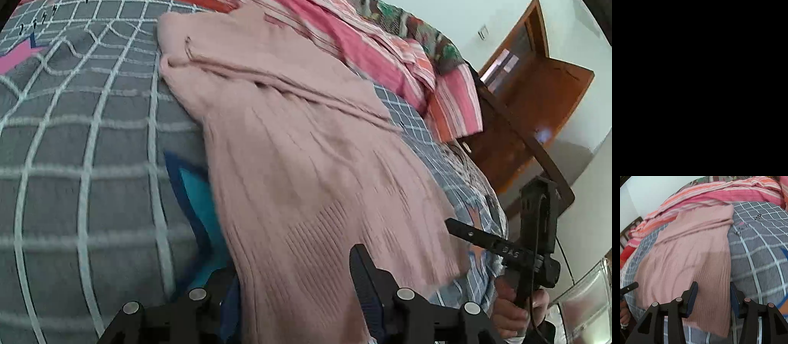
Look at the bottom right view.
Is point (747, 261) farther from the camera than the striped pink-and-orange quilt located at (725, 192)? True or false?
false

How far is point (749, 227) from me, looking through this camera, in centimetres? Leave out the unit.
18.4

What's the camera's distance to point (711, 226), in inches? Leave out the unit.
9.7

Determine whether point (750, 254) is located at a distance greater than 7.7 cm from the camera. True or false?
true

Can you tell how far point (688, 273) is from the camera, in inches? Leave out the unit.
5.8

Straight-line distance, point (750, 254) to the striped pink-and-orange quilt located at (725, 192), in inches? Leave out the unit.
15.7

